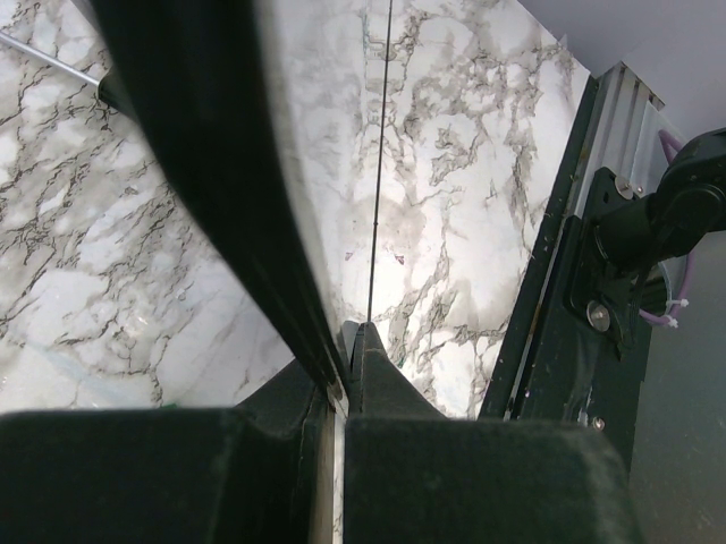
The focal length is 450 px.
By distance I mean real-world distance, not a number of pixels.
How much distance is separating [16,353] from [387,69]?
341 mm

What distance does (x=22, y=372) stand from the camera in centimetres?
21.0

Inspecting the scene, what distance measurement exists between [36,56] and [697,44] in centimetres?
68.4

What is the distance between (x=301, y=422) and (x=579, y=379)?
0.37 meters

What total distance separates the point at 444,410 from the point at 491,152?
0.25m

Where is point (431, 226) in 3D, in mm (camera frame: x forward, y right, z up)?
(359, 53, 41)

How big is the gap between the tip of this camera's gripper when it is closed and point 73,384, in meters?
0.16

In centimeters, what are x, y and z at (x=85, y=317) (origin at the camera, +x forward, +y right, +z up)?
(22.9, -14.6, -2.1)

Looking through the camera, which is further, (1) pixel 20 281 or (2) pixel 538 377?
(2) pixel 538 377

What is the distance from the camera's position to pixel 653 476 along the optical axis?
1.258 ft

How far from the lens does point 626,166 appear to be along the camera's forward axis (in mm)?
530

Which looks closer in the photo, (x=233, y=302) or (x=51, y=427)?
(x=51, y=427)

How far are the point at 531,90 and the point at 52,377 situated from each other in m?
0.50

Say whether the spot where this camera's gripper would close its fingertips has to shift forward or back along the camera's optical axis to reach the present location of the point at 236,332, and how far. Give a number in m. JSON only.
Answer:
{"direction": "forward", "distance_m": 0.113}

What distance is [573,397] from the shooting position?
37.2 cm

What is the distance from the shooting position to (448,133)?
40.3 centimetres

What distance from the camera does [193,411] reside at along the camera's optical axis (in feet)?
0.11

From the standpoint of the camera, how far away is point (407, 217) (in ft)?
1.15

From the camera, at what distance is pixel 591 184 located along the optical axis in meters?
0.48

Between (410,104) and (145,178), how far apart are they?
9.14 inches

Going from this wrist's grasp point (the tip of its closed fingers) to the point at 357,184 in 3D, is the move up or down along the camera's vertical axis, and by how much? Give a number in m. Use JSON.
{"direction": "up", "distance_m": 0.089}

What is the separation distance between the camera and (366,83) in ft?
1.22

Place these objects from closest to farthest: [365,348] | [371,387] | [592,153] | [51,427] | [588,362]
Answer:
[51,427] → [371,387] → [365,348] → [588,362] → [592,153]

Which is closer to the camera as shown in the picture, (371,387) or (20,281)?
(371,387)

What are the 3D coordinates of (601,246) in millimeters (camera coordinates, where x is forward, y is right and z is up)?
(433, 231, 30)

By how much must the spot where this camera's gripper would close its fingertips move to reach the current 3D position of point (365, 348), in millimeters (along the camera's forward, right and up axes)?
(-34, 6, 0)

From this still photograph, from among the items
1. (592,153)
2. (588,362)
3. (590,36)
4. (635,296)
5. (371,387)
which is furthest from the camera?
(590,36)
